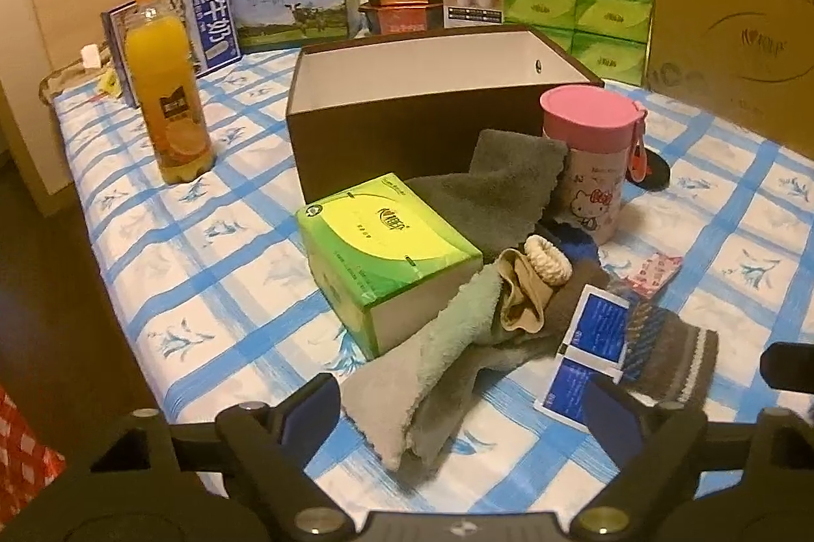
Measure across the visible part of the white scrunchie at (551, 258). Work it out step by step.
Physical span ≈ 4.6 cm
Opposite edges: (526, 240), (567, 281)
Apparent span = √((567 − 526)² + (281 − 240)²) = 58 px
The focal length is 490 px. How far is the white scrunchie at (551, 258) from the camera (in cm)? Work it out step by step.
Distance from the camera = focal length × physical span ÷ apparent span = 490 × 4.6 ÷ 58 = 38.9 cm
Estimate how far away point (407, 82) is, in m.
0.686
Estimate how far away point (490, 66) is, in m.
0.698
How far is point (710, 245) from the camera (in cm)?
46.6
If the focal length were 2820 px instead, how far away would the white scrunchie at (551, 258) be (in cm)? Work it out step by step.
Distance from the camera = focal length × physical span ÷ apparent span = 2820 × 4.6 ÷ 58 = 223.7 cm
